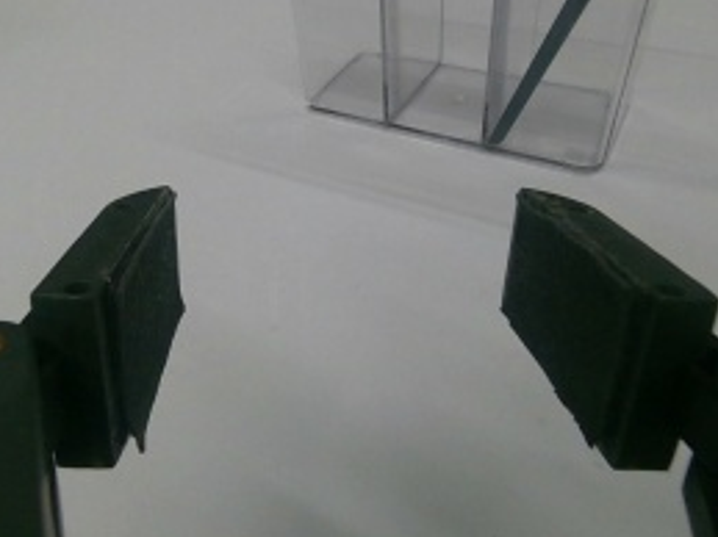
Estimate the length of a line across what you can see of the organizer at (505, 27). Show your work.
Real span: about 12.5 cm
Edges: (298, 27), (641, 27)
Span in the image = 641 - 298 = 343 px
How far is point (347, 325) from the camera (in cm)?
18.4
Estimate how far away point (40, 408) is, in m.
0.062
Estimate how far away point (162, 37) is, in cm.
35.5
